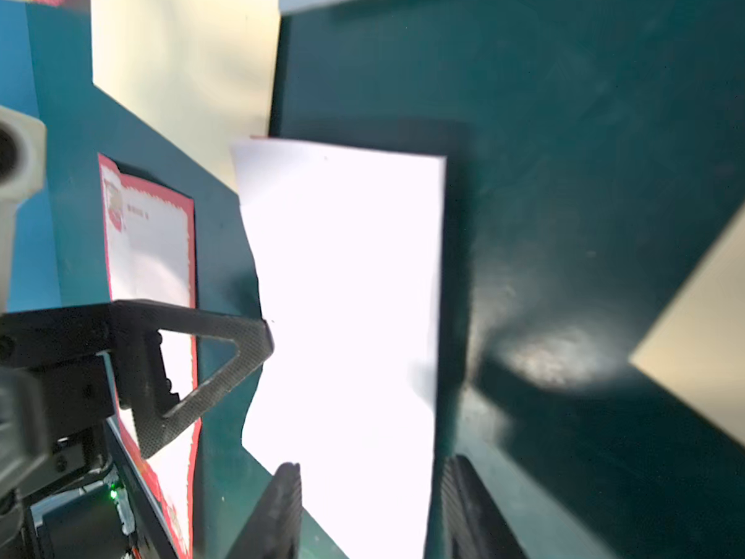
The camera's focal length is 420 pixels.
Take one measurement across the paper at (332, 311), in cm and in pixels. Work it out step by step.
Real span ≈ 13.6 cm
Endpoints: (324, 529), (339, 147)
Apparent span = sqrt((339 - 324)^2 + (529 - 147)^2) = 382 px
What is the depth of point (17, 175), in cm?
14.9
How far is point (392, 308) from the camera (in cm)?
11.9
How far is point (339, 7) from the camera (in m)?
0.120
